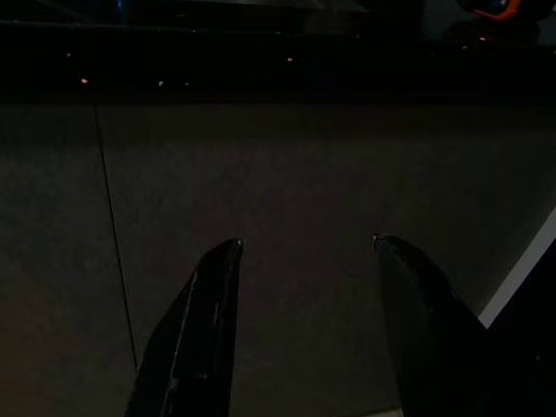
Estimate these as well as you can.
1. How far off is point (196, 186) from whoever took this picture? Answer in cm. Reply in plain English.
The photo places point (196, 186) at a depth of 39.4 centimeters.
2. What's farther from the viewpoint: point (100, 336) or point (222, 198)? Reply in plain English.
In this photo, of point (100, 336) and point (222, 198), the more distant one is point (100, 336).
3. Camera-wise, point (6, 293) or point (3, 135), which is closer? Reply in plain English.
Weighing point (6, 293) against point (3, 135) for camera distance, the nearer is point (3, 135).
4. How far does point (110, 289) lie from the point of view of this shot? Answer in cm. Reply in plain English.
Judging by eye, point (110, 289) is 44.9 centimeters from the camera.
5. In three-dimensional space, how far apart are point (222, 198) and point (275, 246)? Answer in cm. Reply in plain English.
As the crow flies, point (222, 198) to point (275, 246) is 9.5 centimeters.
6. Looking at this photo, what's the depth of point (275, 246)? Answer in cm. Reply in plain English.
The z-distance from the camera to point (275, 246) is 47.4 centimeters.
